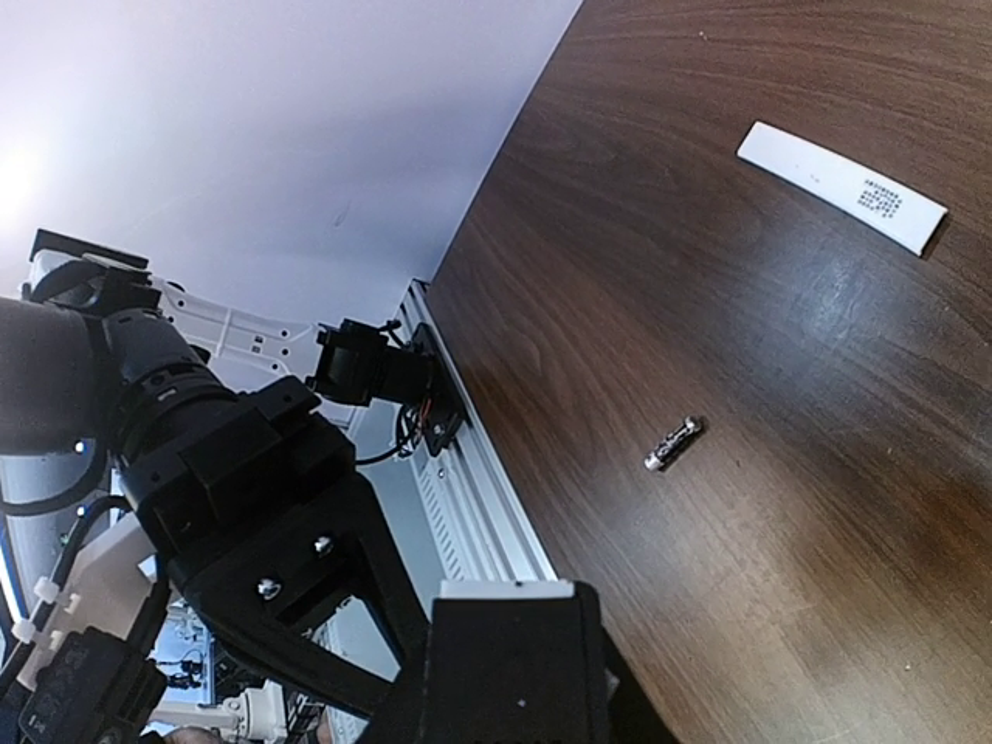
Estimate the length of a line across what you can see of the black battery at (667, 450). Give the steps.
Actual span: about 4.4 cm
Edges: (649, 469), (701, 417)
Span in the image = sqrt((701 - 649)^2 + (469 - 417)^2) = 74 px
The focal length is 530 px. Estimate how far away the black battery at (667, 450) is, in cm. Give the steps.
Distance = focal length * actual span / span in the image = 530 * 4.4 / 74 = 31.5 cm
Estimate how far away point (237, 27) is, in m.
0.492
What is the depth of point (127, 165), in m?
0.537
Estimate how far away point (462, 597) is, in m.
0.065
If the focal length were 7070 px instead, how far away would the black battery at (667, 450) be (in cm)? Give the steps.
Distance = focal length * actual span / span in the image = 7070 * 4.4 / 74 = 420.4 cm
